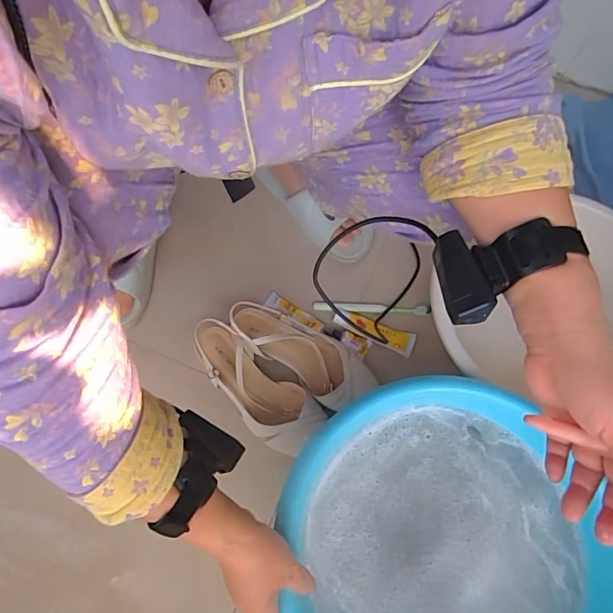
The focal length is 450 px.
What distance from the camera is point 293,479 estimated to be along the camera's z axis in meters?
0.479

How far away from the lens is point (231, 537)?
0.380m

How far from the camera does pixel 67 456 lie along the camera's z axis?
0.296 m

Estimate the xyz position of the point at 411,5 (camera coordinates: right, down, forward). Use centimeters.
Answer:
(5.3, -15.2, 22.6)

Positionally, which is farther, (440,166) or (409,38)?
(440,166)

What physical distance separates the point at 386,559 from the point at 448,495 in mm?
101

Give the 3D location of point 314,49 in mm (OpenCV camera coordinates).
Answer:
(5, -148, 257)

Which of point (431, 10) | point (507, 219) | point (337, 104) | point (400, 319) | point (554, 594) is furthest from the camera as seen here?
point (400, 319)

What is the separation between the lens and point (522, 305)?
320 mm

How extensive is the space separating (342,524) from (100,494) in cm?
29.1

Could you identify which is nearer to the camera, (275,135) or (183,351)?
(275,135)

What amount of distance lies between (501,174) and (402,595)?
44.8 centimetres

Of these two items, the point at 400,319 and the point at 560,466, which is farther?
the point at 400,319

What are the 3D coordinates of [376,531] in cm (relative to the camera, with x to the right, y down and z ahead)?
(8.0, 25.7, 50.9)

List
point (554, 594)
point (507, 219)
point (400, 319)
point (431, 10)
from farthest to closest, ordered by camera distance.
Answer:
point (400, 319), point (554, 594), point (507, 219), point (431, 10)

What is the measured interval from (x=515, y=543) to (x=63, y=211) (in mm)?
555

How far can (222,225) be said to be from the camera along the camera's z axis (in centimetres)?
77.0

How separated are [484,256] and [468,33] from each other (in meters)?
0.150

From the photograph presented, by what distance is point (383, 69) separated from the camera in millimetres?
259

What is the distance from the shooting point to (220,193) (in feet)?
2.550

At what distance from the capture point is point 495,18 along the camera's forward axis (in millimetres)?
277

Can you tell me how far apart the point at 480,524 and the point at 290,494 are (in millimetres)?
226

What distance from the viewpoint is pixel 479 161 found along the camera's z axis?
0.327m
